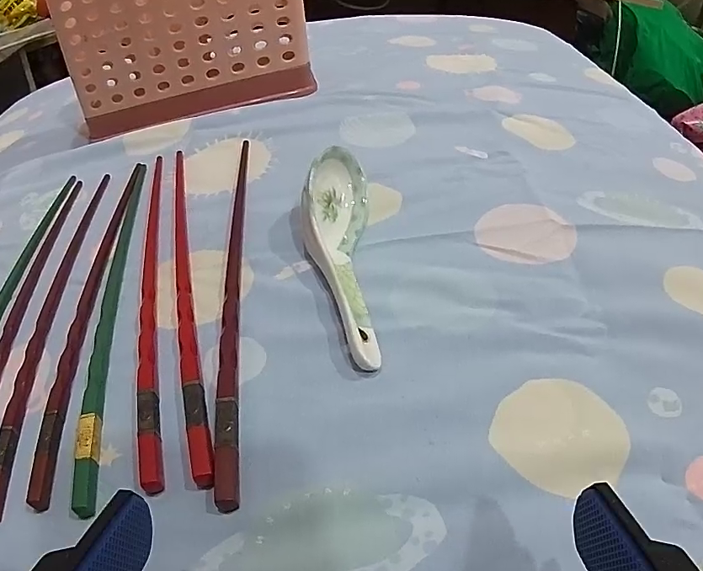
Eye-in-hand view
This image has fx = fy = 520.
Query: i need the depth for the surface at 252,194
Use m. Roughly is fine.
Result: Its depth is about 0.28 meters.
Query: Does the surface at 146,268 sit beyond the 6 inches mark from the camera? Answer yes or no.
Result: Yes
